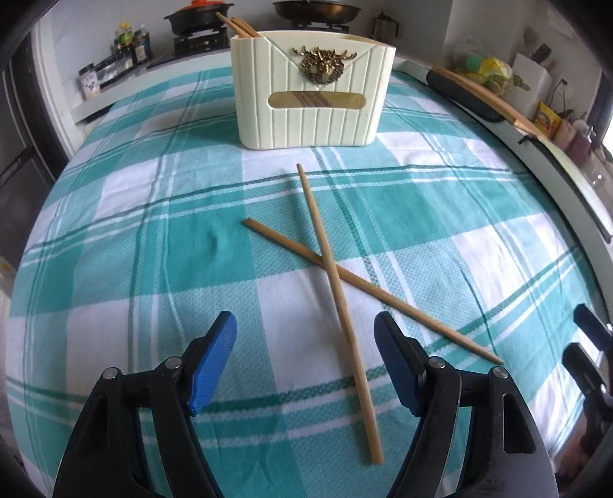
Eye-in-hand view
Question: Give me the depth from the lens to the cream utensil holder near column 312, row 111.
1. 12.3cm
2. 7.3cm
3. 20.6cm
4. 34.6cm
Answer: 3.

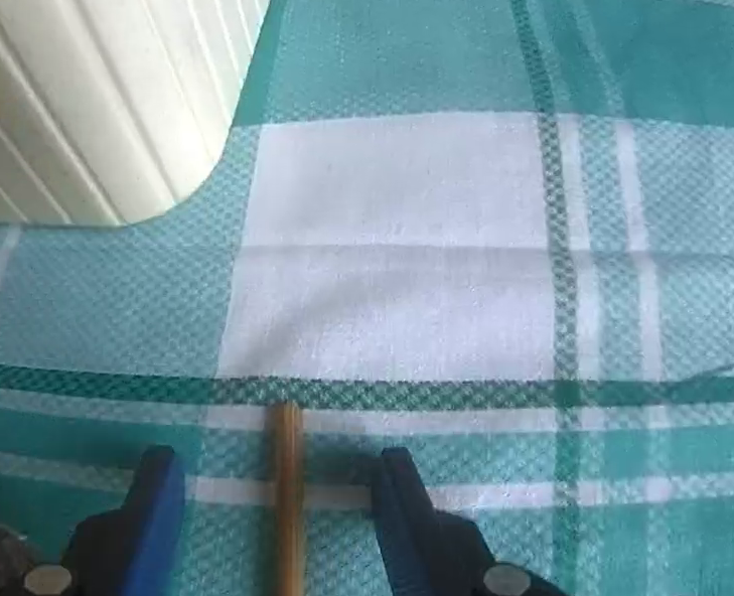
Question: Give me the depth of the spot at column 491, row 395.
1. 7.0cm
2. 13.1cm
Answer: 2.

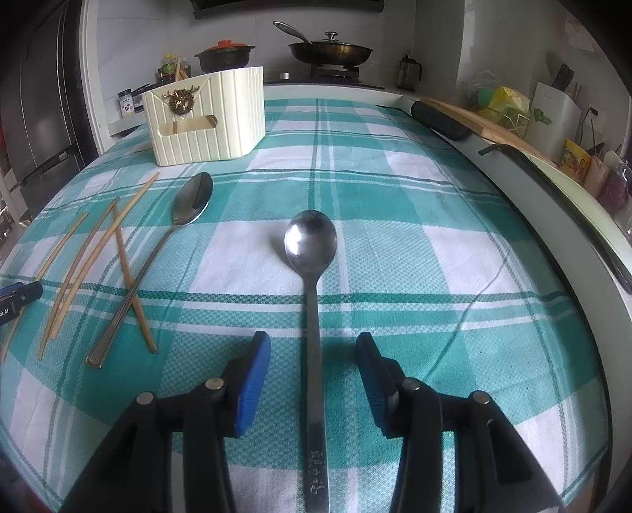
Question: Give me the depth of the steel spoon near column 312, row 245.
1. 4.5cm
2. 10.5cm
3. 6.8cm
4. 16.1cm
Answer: 4.

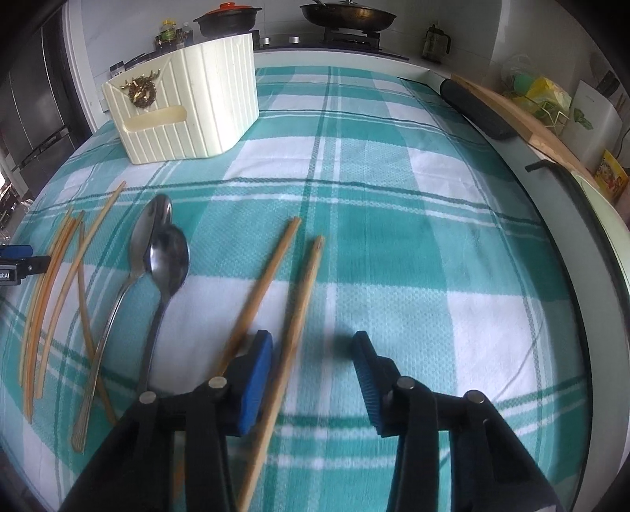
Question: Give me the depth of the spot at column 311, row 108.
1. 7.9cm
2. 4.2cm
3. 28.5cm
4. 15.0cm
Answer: 3.

